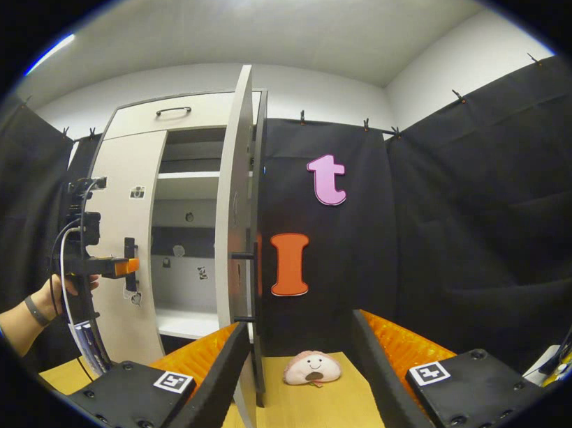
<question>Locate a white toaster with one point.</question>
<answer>I can't see the white toaster here.</answer>
